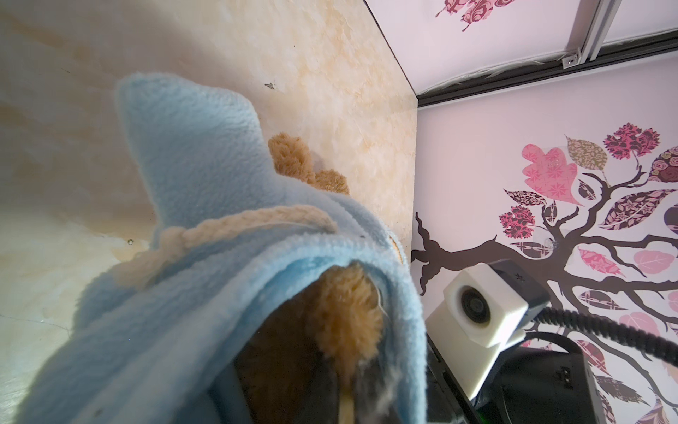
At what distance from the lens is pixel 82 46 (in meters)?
0.16

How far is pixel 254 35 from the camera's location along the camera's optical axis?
0.882 ft

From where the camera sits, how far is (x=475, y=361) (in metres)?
0.15

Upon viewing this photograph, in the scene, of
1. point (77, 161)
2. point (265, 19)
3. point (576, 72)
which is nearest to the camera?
point (77, 161)

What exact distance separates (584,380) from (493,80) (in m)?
0.79

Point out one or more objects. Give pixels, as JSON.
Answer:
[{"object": "cream drawstring", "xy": [249, 223]}]

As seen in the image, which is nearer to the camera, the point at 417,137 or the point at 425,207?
the point at 425,207

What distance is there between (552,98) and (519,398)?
2.501 ft

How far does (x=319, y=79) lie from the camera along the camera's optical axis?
1.198 ft

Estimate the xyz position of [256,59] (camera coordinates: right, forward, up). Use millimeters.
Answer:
(-99, 271, 152)

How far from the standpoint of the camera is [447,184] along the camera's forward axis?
2.510 feet

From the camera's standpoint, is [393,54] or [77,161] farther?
[393,54]

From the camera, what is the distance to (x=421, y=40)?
2.070 ft

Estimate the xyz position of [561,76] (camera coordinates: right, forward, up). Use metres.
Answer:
(0.589, 0.635, 0.315)

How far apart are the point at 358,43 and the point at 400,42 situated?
23.2cm

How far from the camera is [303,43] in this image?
33.8 centimetres

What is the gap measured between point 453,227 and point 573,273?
0.937 ft

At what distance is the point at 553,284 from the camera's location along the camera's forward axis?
1.946 ft
